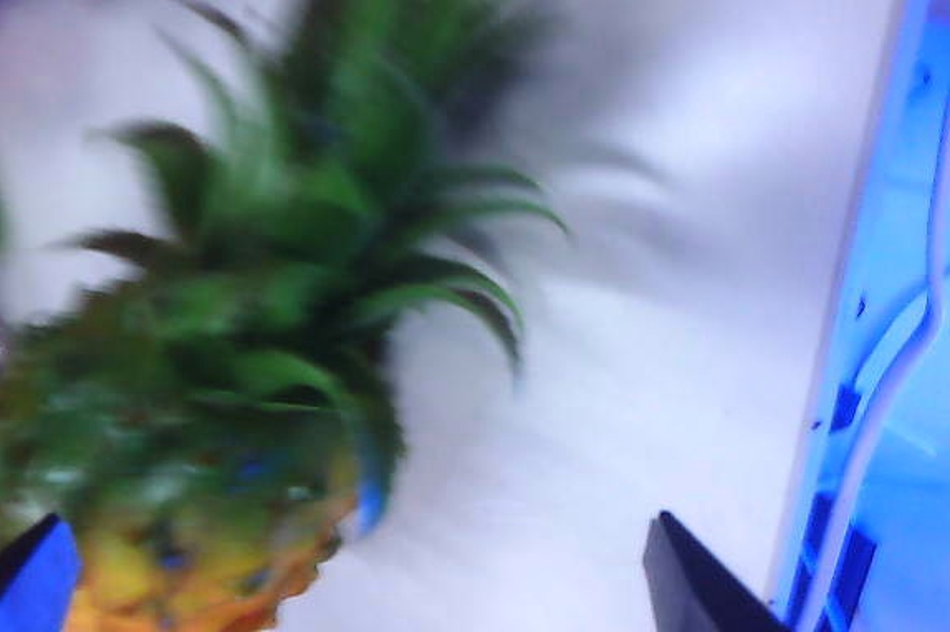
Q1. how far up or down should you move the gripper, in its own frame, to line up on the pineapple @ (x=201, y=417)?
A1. 28 millimetres down

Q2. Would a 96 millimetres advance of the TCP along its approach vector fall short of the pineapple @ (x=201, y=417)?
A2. nope

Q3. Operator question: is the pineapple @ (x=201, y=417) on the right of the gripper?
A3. nope

